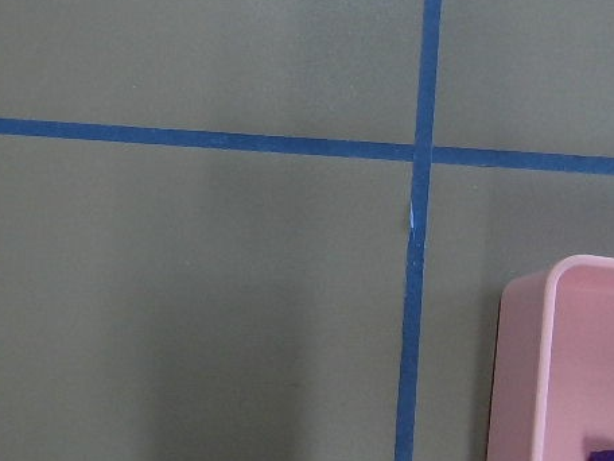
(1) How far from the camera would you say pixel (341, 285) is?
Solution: I'd say 36.3 centimetres.
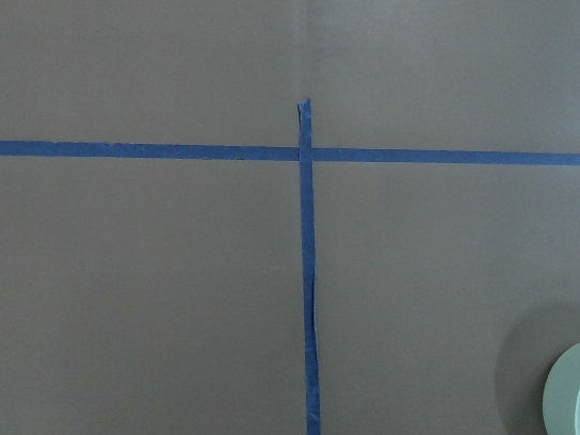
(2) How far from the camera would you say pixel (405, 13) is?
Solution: I'd say 38.3 centimetres.
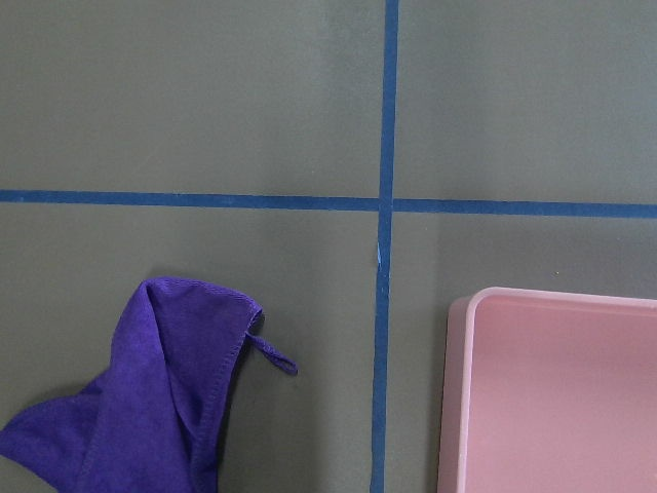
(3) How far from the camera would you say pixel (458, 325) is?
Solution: I'd say 28.7 centimetres.
